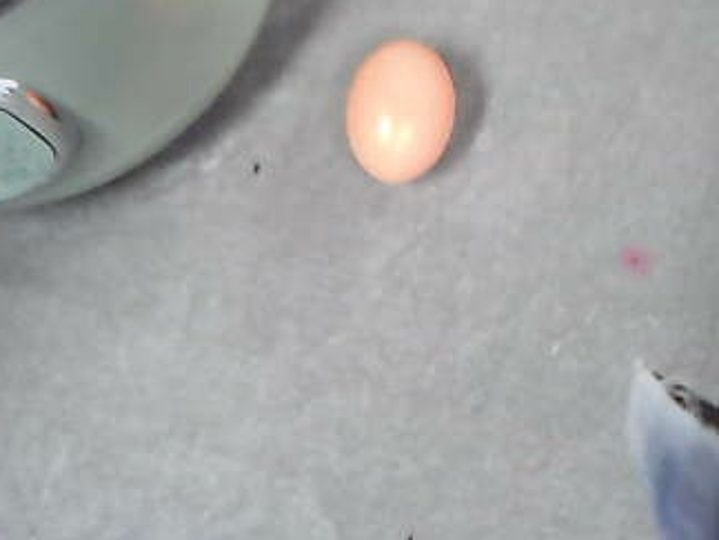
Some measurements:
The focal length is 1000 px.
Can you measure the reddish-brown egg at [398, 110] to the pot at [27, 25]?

137 millimetres.

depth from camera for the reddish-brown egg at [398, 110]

374 millimetres.

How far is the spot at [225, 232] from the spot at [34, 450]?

115 millimetres.

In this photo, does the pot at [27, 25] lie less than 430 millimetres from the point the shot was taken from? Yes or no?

Yes.

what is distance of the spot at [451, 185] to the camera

396 millimetres.

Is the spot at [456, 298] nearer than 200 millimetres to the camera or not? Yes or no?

No.

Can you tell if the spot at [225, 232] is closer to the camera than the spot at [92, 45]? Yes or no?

No.

